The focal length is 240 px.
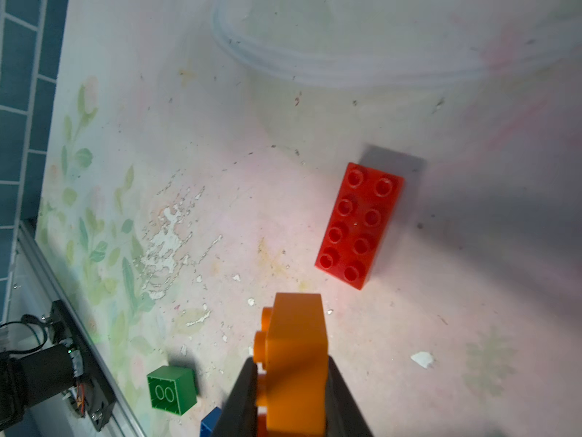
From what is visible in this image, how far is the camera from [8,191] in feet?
1.384

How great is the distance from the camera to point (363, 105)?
0.160 m

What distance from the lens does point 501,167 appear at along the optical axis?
129 mm

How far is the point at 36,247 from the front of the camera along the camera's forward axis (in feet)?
1.424

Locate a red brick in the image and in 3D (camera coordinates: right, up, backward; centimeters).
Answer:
(359, 225), at (3.9, -0.4, -14.3)

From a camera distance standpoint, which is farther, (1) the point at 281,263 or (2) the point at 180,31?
(2) the point at 180,31

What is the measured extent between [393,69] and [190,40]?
0.188m

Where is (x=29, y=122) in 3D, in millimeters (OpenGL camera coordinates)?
(-438, 149, -399)

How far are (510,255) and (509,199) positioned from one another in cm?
2.6

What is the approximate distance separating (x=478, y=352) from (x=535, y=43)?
14.6 cm

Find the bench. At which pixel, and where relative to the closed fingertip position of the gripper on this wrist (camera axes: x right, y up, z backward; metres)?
[478,302], offset (0.103, 0.011, -0.040)

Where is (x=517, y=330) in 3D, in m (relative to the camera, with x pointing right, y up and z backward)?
(0.115, -0.053, -0.127)

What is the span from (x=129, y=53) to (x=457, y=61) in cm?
32.0

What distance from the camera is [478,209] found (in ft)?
0.437

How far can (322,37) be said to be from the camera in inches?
6.73

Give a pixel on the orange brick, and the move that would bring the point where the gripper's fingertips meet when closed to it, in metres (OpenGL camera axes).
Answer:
[295,332], offset (0.004, 0.020, 0.016)

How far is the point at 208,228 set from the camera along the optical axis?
0.226 metres

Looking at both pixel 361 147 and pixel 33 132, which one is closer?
pixel 361 147

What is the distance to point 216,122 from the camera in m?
0.218

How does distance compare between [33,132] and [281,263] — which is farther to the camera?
[33,132]
